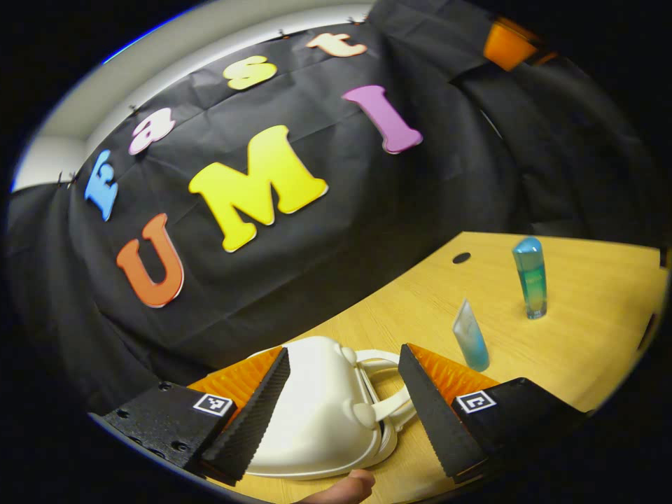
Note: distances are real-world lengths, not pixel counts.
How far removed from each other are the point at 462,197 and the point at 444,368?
64.1cm

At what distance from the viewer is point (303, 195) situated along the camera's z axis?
21.20 inches

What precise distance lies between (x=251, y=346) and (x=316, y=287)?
0.286m

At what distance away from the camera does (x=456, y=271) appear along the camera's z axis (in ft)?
1.518

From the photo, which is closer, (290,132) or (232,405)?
(232,405)

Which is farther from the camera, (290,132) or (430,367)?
(290,132)

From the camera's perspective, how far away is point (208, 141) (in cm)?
49.6

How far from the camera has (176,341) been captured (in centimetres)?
52.7

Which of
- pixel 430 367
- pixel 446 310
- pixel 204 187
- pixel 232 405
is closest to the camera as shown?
pixel 232 405

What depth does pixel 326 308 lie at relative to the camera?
57.9 centimetres

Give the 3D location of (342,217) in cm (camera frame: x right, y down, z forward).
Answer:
(1.6, -10.0, 55.4)

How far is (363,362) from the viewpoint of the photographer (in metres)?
0.230

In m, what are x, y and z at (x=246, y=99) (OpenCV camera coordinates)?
(-0.289, -0.543, 0.493)

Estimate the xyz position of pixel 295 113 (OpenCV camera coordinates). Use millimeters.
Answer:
(-122, -452, 516)

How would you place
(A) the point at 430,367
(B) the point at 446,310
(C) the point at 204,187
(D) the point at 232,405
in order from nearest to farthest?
(D) the point at 232,405 < (A) the point at 430,367 < (B) the point at 446,310 < (C) the point at 204,187

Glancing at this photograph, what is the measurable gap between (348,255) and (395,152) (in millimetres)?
354

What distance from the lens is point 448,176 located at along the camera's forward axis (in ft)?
1.868

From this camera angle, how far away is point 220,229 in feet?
1.732

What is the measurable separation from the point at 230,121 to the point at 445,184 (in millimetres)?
680

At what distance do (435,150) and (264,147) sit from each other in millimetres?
492

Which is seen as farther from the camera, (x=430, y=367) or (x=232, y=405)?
(x=430, y=367)

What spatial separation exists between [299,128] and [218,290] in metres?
0.552

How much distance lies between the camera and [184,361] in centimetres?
53.4
